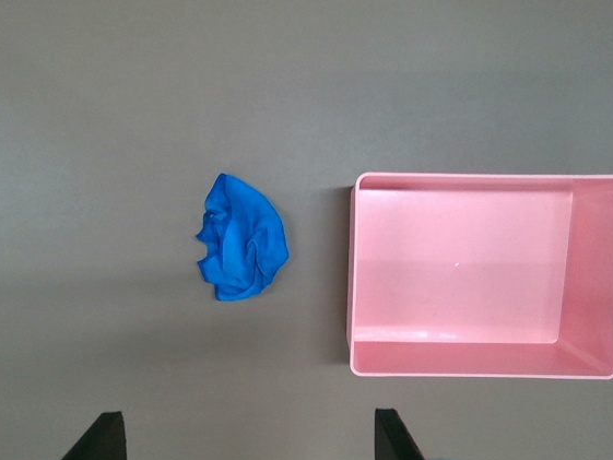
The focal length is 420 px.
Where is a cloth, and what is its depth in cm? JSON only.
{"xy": [243, 234], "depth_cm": 56.9}
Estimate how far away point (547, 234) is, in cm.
57.9
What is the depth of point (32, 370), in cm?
63.2
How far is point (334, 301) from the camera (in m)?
0.60
